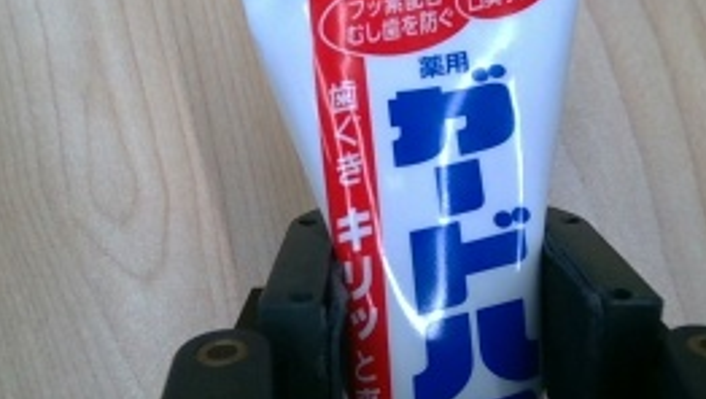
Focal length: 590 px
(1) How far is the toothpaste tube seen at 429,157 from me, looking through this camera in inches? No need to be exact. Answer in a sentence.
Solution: I'd say 3 inches.
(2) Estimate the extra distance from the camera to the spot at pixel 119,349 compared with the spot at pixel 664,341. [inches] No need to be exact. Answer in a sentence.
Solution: My estimate is 2 inches.
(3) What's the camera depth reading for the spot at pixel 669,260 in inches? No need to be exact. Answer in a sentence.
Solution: The camera is 5 inches from the spot at pixel 669,260.
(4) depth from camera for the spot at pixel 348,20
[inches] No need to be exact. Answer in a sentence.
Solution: It's roughly 3 inches from the lens.
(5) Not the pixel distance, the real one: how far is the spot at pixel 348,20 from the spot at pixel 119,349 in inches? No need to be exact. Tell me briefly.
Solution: Around 3 inches, point to point.
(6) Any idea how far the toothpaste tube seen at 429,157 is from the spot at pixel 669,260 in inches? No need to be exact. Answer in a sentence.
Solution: That's roughly 4 inches.
